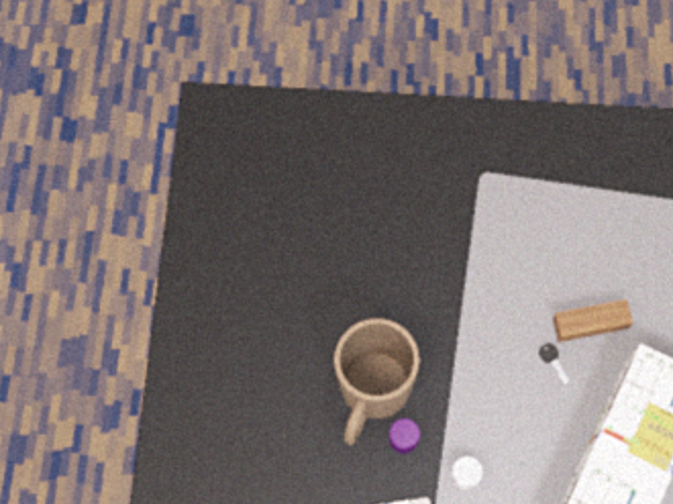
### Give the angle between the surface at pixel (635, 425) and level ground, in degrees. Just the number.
0

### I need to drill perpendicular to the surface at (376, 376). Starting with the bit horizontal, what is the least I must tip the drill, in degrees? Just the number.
90

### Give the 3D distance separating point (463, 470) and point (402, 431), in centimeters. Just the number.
7

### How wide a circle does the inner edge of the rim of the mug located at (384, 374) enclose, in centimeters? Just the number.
7

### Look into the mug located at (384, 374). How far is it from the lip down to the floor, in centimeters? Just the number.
9

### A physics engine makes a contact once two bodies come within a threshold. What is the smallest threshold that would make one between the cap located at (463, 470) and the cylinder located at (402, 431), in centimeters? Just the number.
4

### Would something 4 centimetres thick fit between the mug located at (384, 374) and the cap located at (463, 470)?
Yes

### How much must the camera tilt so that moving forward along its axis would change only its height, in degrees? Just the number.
20

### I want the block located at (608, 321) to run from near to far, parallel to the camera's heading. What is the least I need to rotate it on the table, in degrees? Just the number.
84

